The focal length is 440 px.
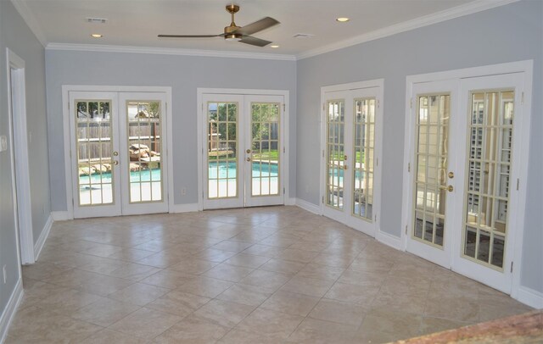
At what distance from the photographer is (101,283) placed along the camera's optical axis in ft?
13.6

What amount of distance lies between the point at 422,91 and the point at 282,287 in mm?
2644

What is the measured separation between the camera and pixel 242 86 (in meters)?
7.46

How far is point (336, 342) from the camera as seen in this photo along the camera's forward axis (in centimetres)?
304

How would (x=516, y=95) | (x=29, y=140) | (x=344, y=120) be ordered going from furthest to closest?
(x=344, y=120), (x=29, y=140), (x=516, y=95)

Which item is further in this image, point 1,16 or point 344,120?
point 344,120

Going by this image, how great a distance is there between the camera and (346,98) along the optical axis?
6.31 metres

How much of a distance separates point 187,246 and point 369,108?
9.83 ft

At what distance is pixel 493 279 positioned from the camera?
404cm

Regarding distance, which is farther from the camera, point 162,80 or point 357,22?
point 162,80

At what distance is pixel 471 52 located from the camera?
13.8 feet

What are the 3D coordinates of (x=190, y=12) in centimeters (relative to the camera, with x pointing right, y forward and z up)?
(-85, 457, 168)

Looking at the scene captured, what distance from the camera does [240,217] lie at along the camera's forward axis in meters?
7.02

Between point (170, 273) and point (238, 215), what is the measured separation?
277 cm

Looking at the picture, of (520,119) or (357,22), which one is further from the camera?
(357,22)

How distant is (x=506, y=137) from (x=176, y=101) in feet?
16.3

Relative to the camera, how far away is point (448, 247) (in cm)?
455

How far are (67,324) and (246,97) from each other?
5000 millimetres

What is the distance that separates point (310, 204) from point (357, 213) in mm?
1398

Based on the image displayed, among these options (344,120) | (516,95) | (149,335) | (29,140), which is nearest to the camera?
(149,335)

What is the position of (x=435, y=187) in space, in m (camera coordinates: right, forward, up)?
(1.79, 4.74, -0.17)

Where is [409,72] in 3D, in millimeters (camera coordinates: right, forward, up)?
(1598, 5047, 1155)

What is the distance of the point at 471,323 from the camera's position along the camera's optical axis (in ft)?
11.0
